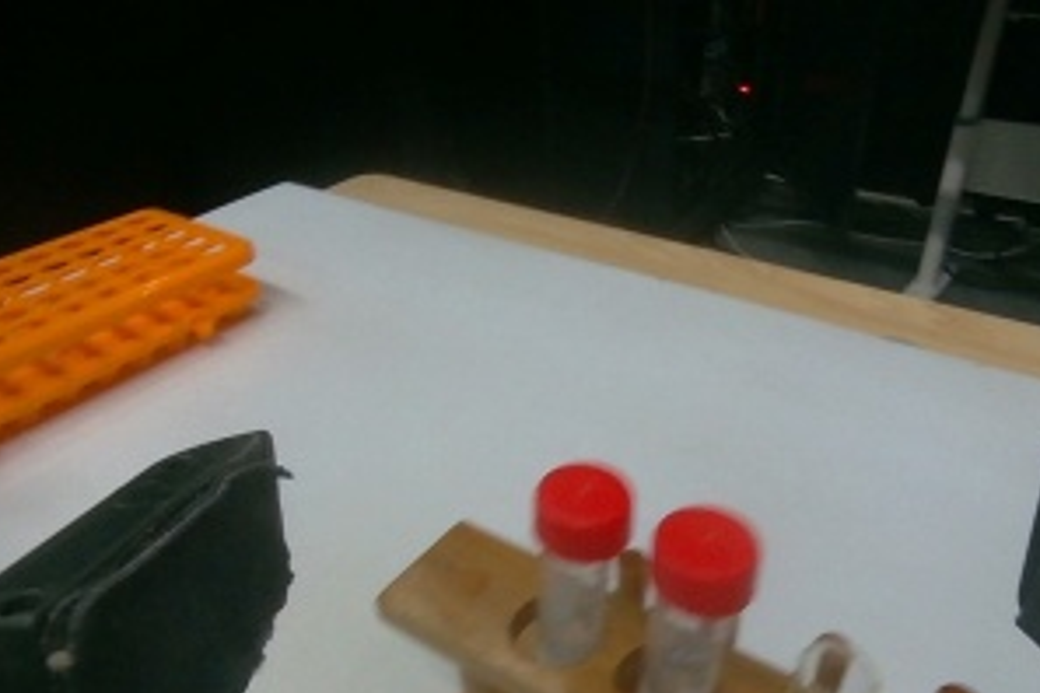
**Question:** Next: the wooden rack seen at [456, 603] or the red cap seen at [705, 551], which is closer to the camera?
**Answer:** the red cap

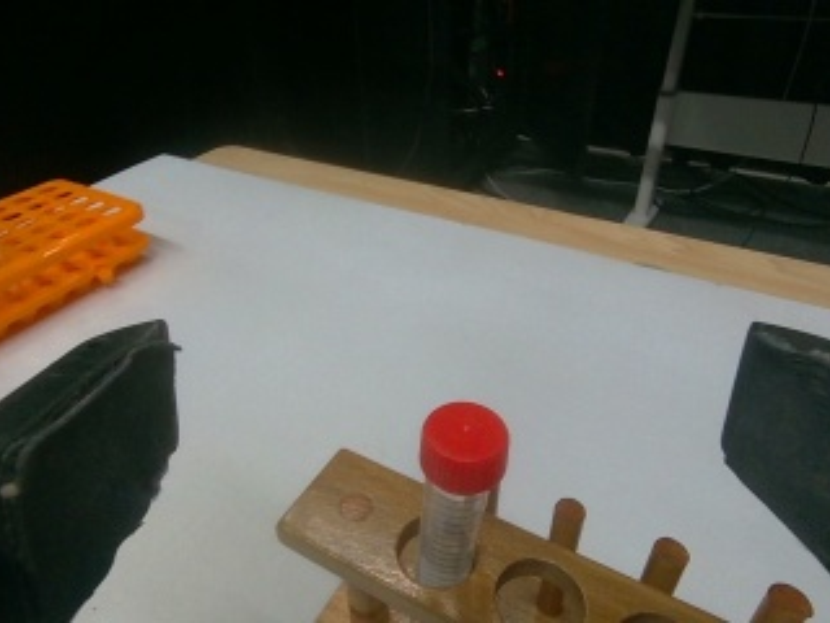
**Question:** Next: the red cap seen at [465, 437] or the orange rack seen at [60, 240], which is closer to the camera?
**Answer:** the red cap

